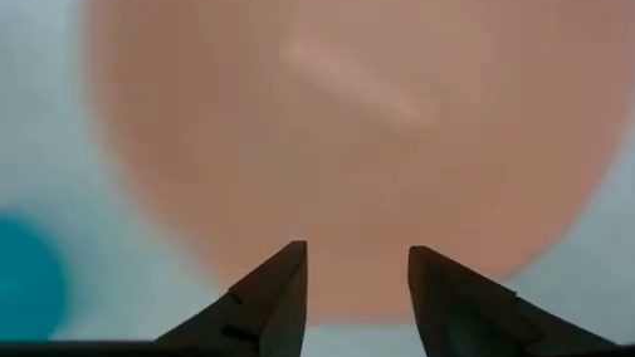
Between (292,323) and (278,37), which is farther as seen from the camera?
(278,37)

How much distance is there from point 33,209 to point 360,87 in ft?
0.720

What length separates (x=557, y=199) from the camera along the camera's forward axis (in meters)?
0.206

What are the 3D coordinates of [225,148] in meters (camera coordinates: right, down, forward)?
(-0.051, -0.016, 0.228)

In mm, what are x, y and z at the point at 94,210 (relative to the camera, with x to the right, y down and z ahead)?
(-138, 20, 251)

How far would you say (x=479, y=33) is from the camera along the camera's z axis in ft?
0.655

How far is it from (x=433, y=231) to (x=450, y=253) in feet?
0.049

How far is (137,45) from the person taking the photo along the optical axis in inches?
8.96

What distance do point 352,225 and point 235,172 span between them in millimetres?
71

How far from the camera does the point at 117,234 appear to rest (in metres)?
0.251

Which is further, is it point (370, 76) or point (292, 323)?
point (370, 76)

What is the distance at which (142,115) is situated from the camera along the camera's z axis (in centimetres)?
23.4

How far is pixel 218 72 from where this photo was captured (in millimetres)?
222

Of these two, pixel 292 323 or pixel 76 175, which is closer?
pixel 292 323

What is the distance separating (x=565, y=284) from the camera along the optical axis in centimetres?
21.1

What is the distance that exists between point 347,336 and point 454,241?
0.082 m

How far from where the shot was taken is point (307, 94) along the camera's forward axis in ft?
0.707

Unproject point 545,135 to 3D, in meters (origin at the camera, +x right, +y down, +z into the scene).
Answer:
(0.114, -0.022, 0.202)

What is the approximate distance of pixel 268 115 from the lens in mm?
221

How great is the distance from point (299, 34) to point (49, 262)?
215 mm

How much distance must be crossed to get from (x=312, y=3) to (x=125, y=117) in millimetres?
125
